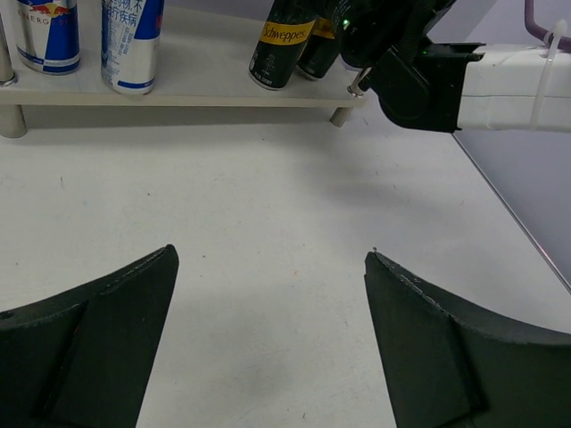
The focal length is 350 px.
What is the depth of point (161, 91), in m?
0.39
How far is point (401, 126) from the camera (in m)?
0.30
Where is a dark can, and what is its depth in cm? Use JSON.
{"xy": [286, 31], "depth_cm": 39.4}
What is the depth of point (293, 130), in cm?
55.1
